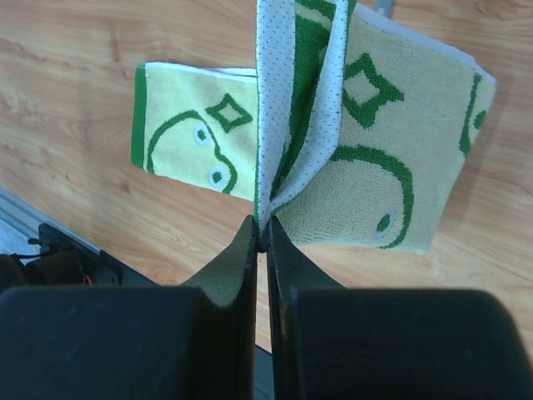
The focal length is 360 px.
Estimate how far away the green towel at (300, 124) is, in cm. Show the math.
Actual size ≈ 9.6 cm
Endpoints: (254, 214), (362, 5)
Size in pixels = √((362 − 254)² + (214 − 5)²) = 235 px
Distance = focal length × actual size / size in pixels = 360 × 9.6 / 235 = 14.7 cm
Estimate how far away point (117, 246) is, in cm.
49.3
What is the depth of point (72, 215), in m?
0.54
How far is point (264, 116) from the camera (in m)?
0.12
